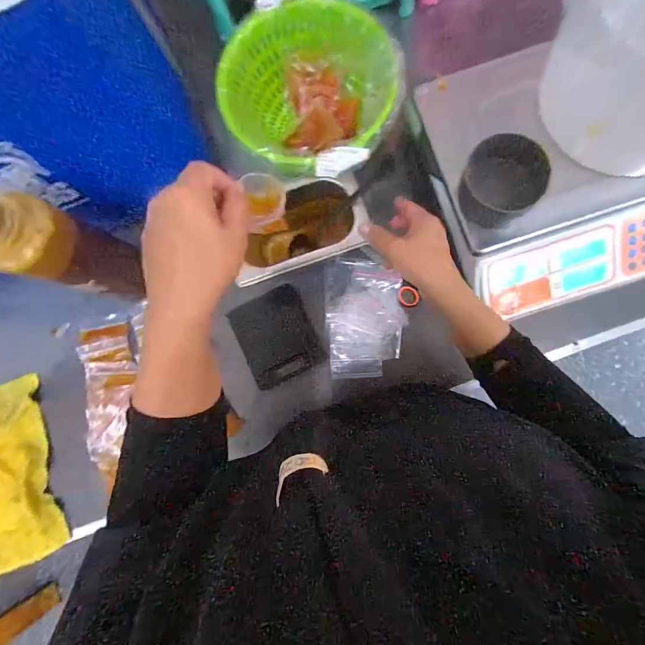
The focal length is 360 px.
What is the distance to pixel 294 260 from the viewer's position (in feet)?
1.515

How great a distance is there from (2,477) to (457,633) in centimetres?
64.6

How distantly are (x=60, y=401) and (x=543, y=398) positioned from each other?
0.662 metres

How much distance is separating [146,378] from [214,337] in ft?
0.835

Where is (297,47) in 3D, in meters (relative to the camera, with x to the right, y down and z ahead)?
(-0.031, -0.373, 0.495)

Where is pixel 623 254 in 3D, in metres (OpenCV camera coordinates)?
(0.375, -0.085, 0.415)

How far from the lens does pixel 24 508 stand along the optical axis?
21.54 inches

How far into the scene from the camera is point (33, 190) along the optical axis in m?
0.430

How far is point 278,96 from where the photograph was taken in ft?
1.826

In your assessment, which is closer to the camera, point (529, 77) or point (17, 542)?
point (529, 77)

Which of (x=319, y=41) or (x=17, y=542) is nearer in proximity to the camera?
(x=319, y=41)

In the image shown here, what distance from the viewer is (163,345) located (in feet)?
0.860

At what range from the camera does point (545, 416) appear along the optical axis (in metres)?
0.324

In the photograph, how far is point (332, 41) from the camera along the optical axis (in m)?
0.486

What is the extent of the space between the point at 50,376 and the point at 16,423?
3.09 inches

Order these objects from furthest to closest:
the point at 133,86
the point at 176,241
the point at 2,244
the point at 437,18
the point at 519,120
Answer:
the point at 437,18 > the point at 133,86 > the point at 519,120 > the point at 2,244 > the point at 176,241

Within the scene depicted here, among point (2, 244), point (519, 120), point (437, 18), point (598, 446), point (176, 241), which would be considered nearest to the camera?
point (176, 241)

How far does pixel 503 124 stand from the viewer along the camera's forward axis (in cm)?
43.9

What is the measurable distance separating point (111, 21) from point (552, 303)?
60.6cm

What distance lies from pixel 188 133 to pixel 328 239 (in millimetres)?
253

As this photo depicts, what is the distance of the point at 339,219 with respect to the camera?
0.518m

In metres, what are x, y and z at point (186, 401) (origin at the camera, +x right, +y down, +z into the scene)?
(-0.100, 0.059, 0.285)

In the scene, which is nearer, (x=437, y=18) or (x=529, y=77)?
(x=529, y=77)
